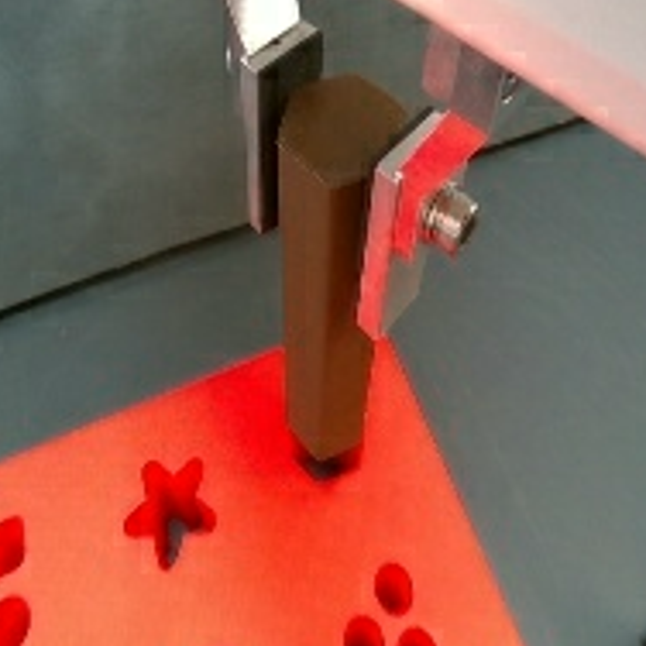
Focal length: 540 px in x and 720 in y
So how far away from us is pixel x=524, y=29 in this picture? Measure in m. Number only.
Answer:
0.068
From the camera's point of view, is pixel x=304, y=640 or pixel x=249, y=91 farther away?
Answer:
pixel x=304, y=640
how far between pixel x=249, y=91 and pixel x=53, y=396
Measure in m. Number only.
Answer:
0.226
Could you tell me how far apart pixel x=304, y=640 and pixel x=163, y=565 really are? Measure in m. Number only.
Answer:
0.063
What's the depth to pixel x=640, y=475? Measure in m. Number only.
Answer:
0.288
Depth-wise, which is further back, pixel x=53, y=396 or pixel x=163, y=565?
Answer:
pixel x=53, y=396
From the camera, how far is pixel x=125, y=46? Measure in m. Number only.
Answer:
0.315
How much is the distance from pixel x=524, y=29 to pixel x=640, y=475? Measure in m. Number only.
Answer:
0.276
